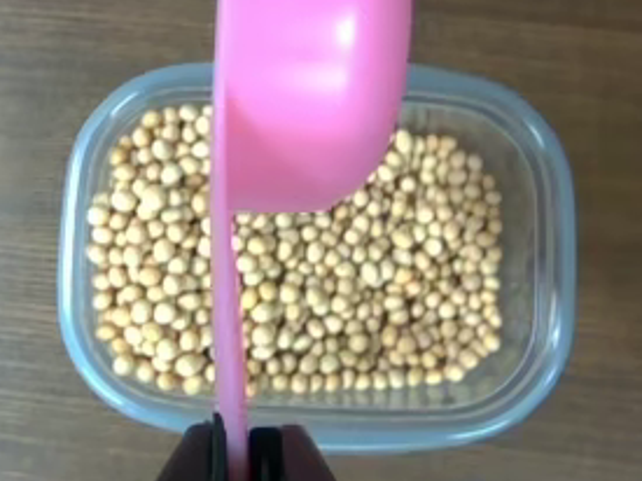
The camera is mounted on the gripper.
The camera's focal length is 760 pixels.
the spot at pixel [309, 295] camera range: 260 mm
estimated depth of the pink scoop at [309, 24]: 103 mm
